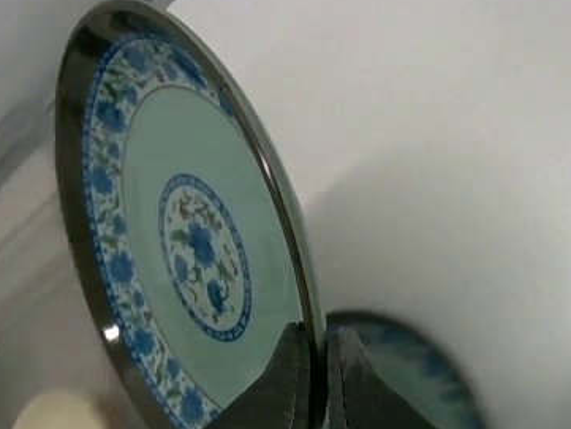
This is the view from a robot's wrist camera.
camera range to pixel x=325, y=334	13.6 centimetres
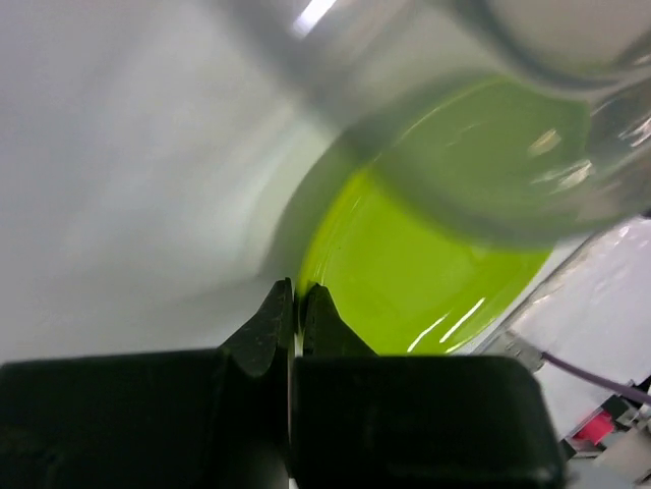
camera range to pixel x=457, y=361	3.4 centimetres
